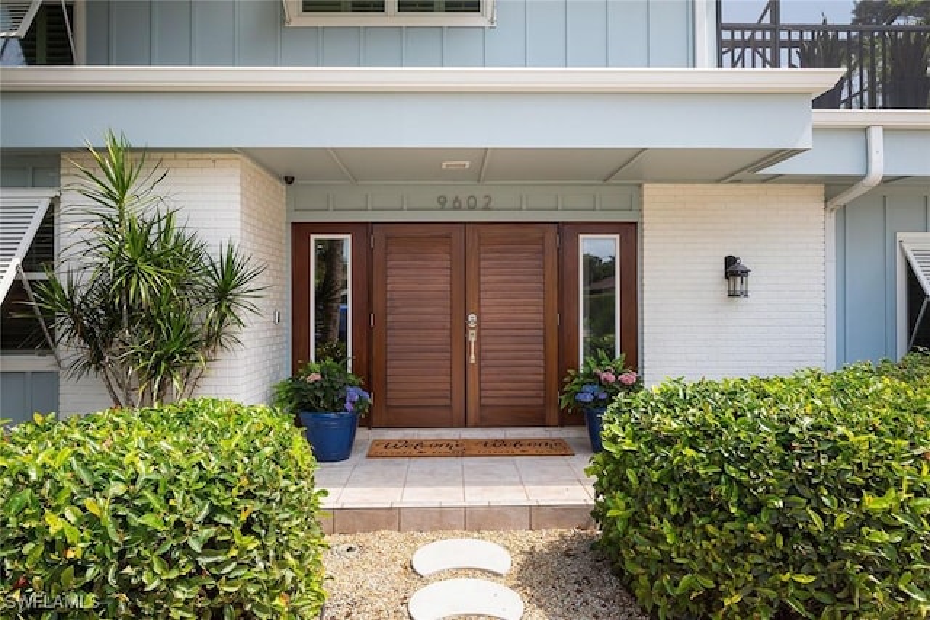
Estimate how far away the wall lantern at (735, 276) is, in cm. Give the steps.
Edges: (734, 255), (734, 297)
Actual span ≈ 39.2 cm
Span in the image = 297 - 255 = 42 px
Focal length ≈ 580 px
Depth = focal length × actual span / span in the image = 580 × 39.2 / 42 = 541.3 cm
